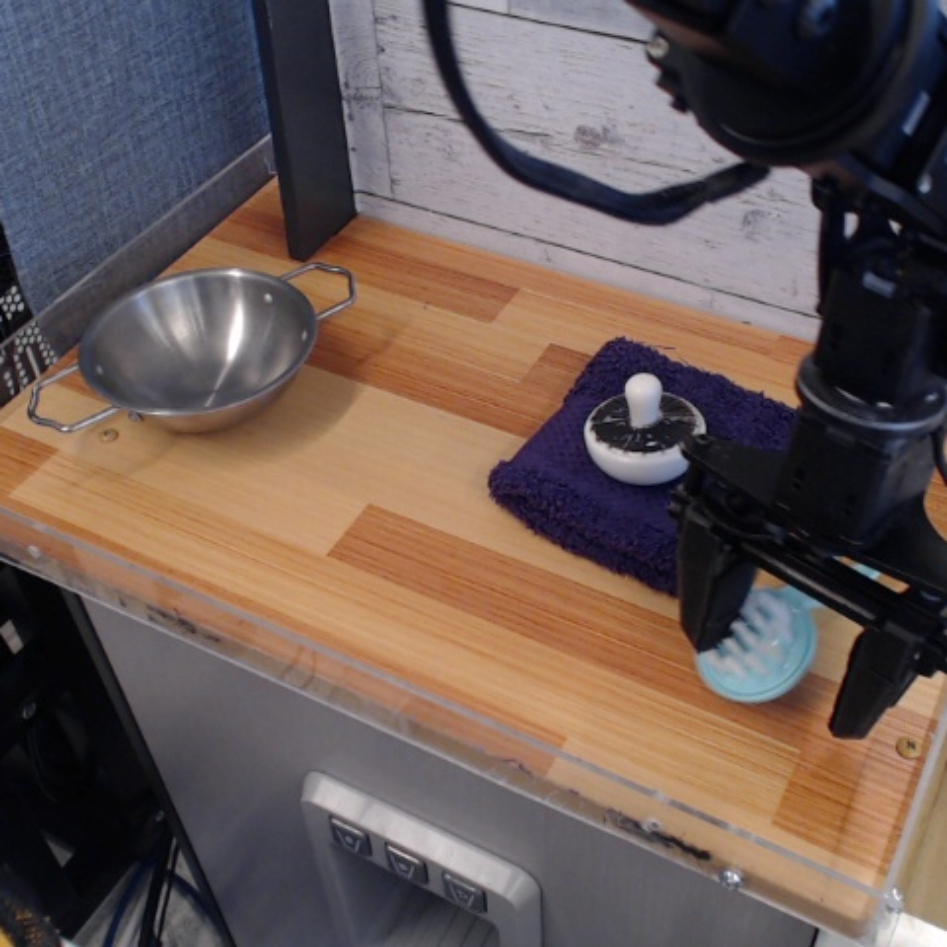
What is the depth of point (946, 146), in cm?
25.1
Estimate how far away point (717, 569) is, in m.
0.375
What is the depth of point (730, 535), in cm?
37.0
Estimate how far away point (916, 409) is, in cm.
31.4
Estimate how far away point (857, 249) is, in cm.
31.1
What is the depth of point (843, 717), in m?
0.361
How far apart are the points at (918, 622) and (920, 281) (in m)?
0.098
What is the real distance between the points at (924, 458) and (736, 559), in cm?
6.8
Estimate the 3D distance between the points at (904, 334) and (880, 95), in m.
0.095
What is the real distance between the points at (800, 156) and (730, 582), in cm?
19.2
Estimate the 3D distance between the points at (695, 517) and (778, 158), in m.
0.161
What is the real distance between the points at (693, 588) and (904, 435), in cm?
9.6
